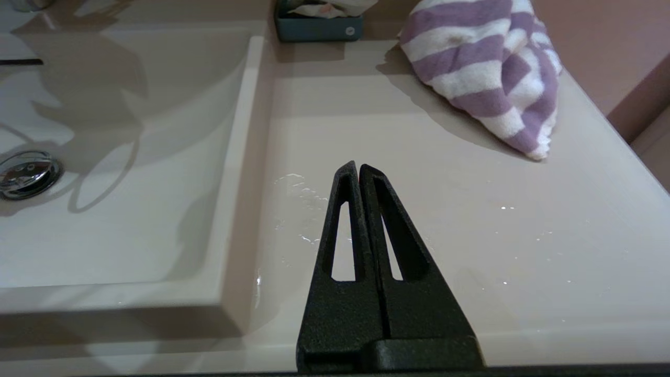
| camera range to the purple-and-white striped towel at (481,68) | 12.5 inches |
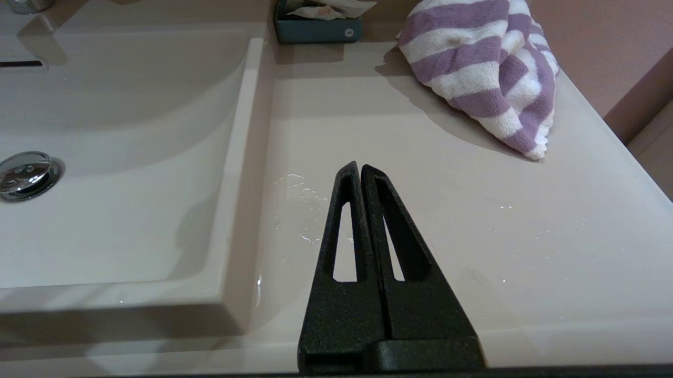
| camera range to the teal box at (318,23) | 16.6 inches |
